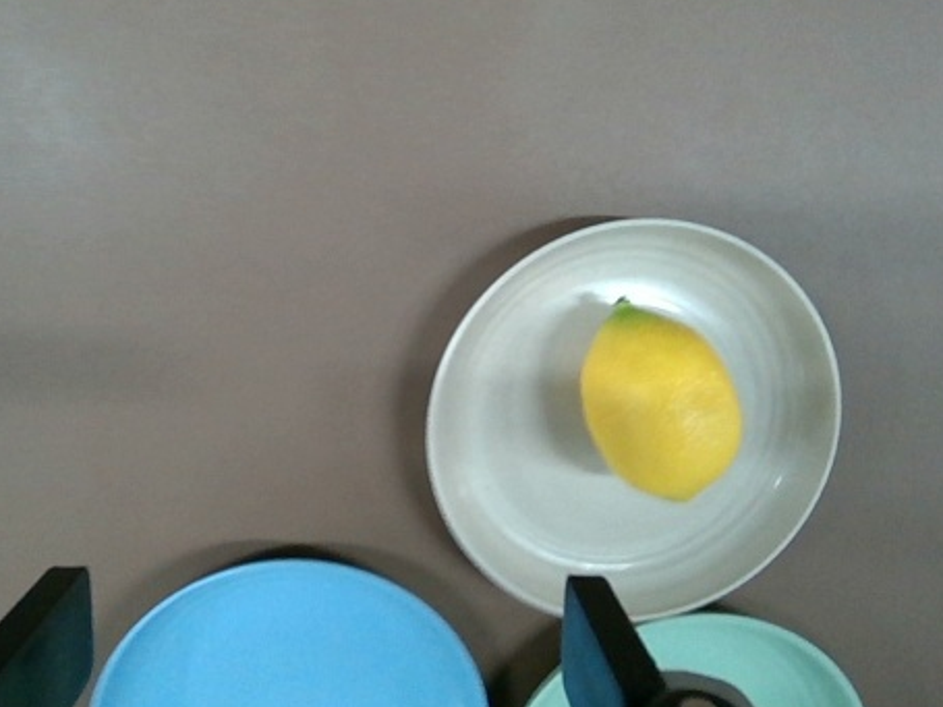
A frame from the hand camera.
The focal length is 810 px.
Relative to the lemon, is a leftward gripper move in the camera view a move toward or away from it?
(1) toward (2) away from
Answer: 2
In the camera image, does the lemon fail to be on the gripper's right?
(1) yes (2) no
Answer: 2
